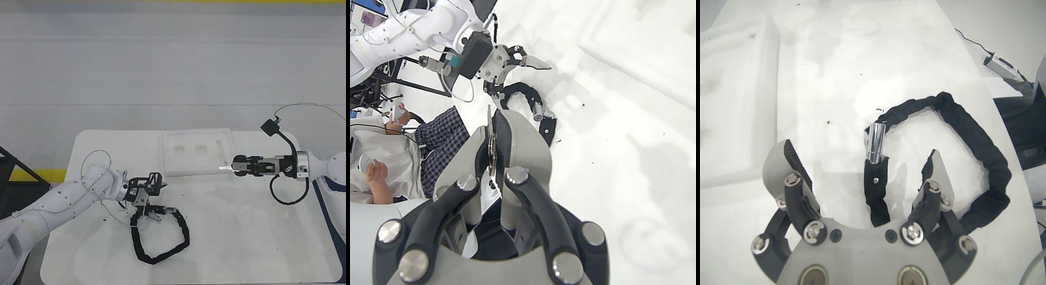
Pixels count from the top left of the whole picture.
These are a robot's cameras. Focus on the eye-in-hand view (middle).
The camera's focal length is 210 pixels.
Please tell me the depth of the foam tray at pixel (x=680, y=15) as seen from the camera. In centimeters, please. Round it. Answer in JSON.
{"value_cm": 28}
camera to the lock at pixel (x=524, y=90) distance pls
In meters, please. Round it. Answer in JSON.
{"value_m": 0.47}
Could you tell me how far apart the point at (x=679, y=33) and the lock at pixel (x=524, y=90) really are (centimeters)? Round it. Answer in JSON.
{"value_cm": 29}
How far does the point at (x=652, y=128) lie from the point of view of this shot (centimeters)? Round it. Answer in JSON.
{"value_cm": 32}
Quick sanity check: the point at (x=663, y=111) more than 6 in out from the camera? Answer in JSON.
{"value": true}
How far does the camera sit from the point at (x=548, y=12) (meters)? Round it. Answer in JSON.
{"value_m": 0.46}
